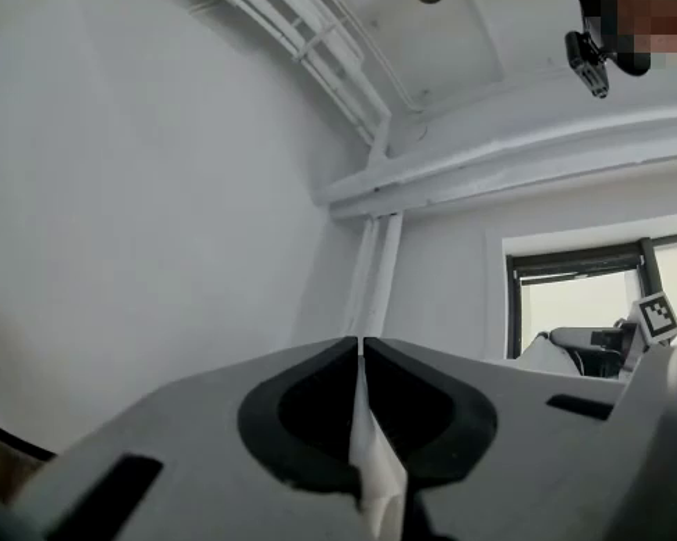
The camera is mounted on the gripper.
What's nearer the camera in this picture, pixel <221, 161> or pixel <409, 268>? Pixel <221, 161>.
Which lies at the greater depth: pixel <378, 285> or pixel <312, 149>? Pixel <312, 149>.
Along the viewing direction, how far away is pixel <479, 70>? Roughly 109 cm.
